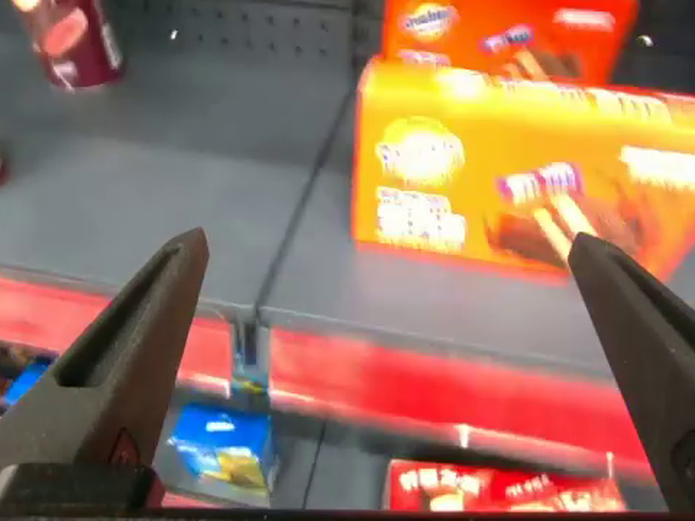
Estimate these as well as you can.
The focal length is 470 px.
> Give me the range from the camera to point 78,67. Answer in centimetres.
41.8 cm
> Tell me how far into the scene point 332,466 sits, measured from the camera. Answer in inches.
24.5 in
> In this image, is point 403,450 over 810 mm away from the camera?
no
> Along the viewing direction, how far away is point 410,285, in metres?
0.278 m
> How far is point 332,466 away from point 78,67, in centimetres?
53.1 cm
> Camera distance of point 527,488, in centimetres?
50.0 cm
